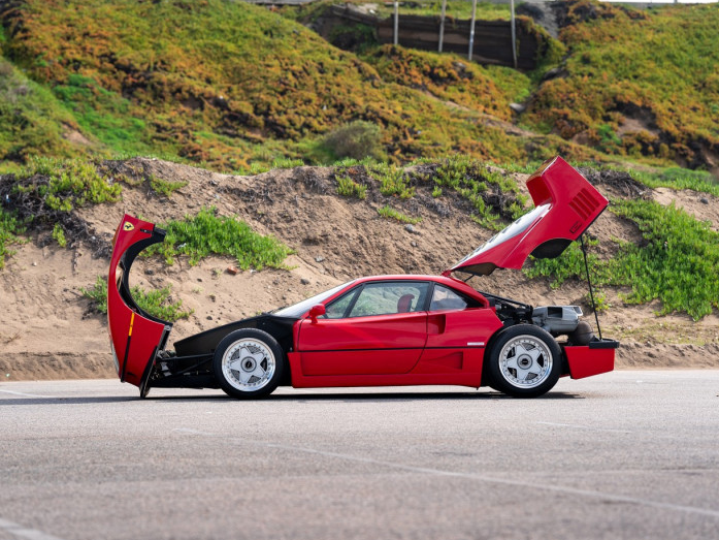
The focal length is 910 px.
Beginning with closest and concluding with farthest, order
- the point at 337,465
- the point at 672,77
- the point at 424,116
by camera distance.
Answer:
the point at 337,465
the point at 424,116
the point at 672,77

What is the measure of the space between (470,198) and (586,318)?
6222mm

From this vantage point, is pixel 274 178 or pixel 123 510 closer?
pixel 123 510

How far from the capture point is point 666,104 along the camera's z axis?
53676 mm

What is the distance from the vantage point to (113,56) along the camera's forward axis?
47.4m

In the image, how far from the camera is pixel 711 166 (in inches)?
1913

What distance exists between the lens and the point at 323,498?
4.81 m

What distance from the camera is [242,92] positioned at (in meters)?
47.7

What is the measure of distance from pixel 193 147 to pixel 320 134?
7.61 meters

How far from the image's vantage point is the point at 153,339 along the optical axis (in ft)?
34.7

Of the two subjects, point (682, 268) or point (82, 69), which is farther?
point (82, 69)

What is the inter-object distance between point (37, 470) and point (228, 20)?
52.5 meters

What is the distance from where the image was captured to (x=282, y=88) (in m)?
48.5

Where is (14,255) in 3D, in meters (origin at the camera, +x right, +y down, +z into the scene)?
(-8.21, -0.34, 21.74)

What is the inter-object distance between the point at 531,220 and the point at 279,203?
14725 millimetres

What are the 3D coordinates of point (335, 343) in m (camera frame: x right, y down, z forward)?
(-0.27, 0.83, 10.37)

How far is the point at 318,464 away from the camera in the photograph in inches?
232

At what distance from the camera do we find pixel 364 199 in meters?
26.4

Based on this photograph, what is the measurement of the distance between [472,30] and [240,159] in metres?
27.4

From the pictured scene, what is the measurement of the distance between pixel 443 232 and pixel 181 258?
763 cm

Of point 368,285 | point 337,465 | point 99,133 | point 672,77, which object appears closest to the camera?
point 337,465

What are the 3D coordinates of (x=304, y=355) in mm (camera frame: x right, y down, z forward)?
(-618, 967, 10318)
